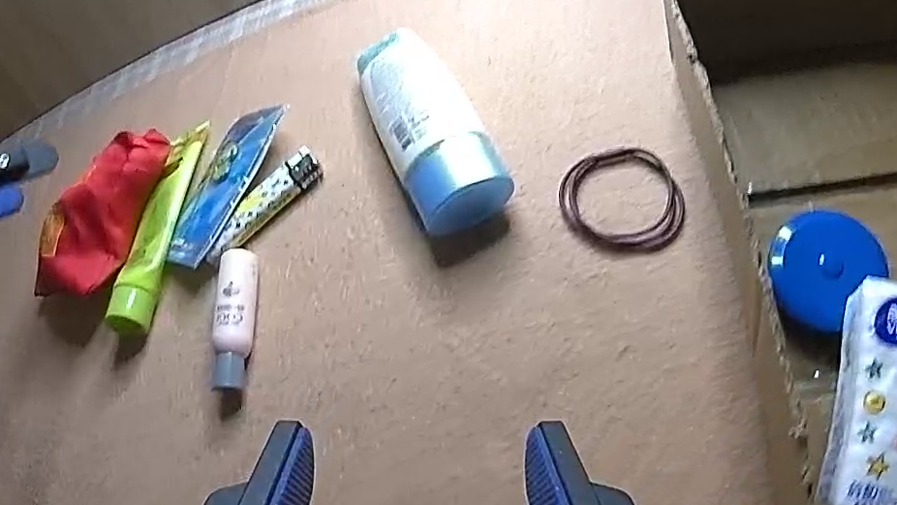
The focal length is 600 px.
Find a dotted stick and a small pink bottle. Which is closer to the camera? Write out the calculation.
Dotted stick: at (274, 193), depth ≈ 31.4 cm
Small pink bottle: at (232, 314), depth ≈ 27.7 cm
Depths: 27.7 < 31.4
Answer: small pink bottle
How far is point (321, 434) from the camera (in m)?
0.25
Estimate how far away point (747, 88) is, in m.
0.23
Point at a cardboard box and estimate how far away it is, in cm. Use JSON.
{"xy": [695, 77], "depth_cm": 18.4}
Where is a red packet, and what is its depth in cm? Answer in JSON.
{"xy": [95, 222], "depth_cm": 32.8}
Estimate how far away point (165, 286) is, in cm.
33.2
